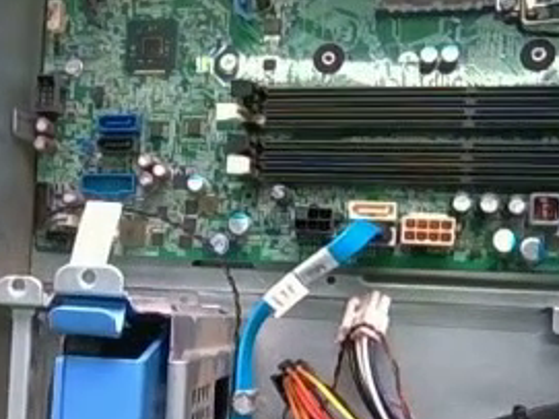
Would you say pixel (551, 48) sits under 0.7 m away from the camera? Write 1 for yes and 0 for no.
1
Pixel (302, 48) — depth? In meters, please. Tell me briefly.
Close to 0.337 m.
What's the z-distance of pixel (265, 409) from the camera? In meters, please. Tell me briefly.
Pixel (265, 409) sits about 0.329 m away.
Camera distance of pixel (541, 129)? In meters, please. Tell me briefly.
Its depth is about 0.317 m.
